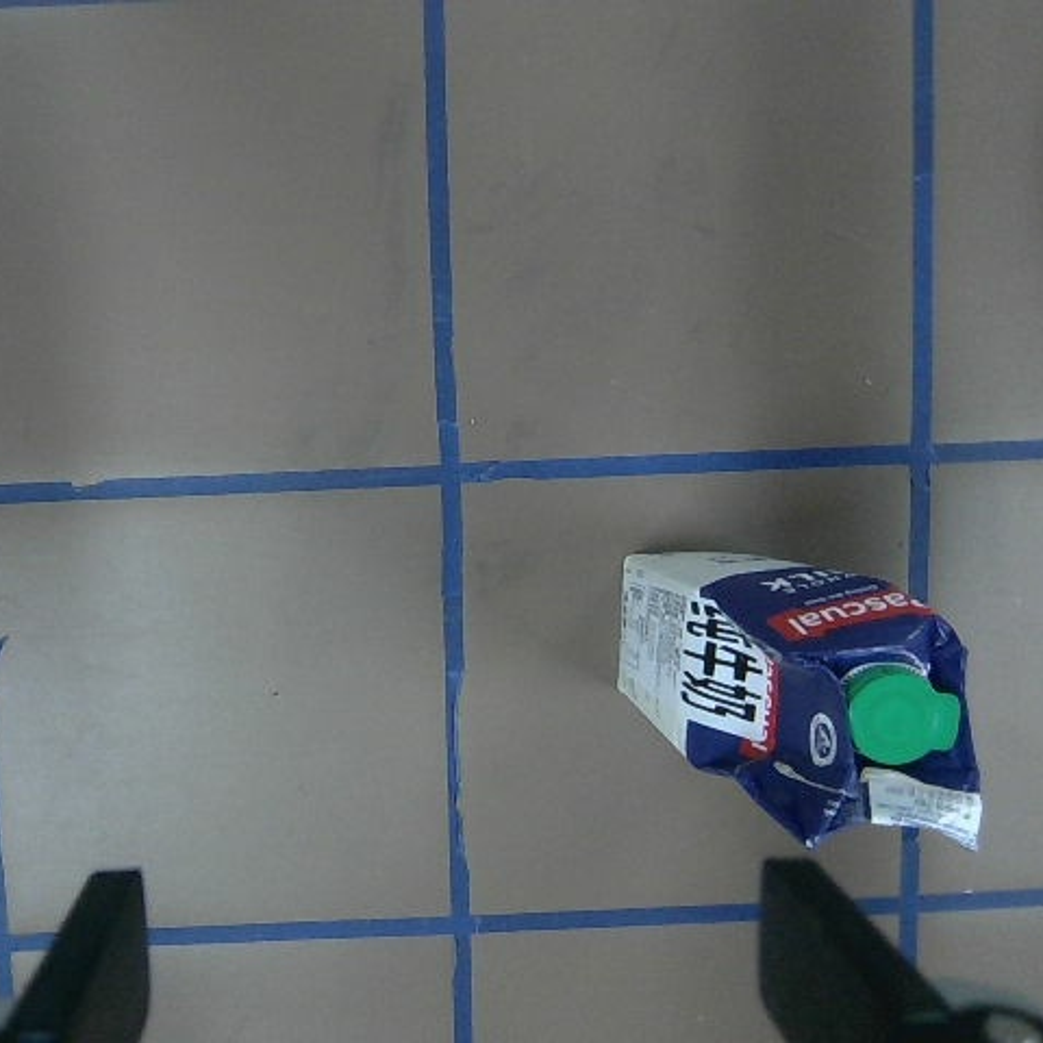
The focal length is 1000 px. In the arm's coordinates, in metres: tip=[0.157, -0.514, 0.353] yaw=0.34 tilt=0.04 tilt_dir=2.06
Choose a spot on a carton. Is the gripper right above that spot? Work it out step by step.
Carton: pixel (794, 687)
Where the gripper would land: (403, 600)
Offset right in the image ≈ 0.133 m
Offset up in the image ≈ -0.011 m
Image right, in the arm's axes = (cos(yaw), sin(yaw)) = (cos(0.34), sin(0.34)) = (0.943, 0.333)
Image up, in the arm's axes = (-sin(yaw), cos(yaw)) = (-0.333, 0.943)
Move = offset right · image right + offset up · image up = 0.133 · (0.943, 0.333) + (-0.011) · (-0.333, 0.943) = (0.129, 0.034) m
Target = tip + move = (0.157, -0.514) + (0.129, 0.034) = (0.286, -0.480) m
Length of the move = √(0.129² + 0.034²) = 0.133 m
Lined up (within 0.02 m)? 0.133 ≥ 0.02, so no
